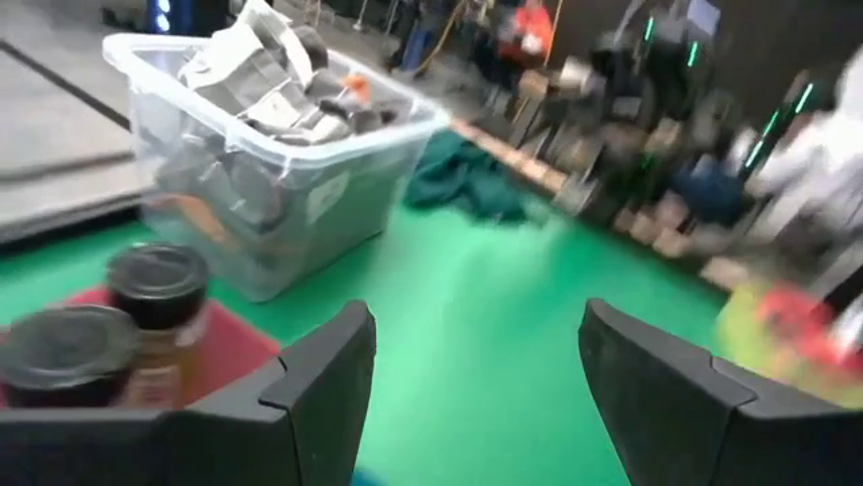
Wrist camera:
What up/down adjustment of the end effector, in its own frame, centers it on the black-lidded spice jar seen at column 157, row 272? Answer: Down by 2.8 centimeters
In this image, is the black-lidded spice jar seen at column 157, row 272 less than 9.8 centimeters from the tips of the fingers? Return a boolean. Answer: False
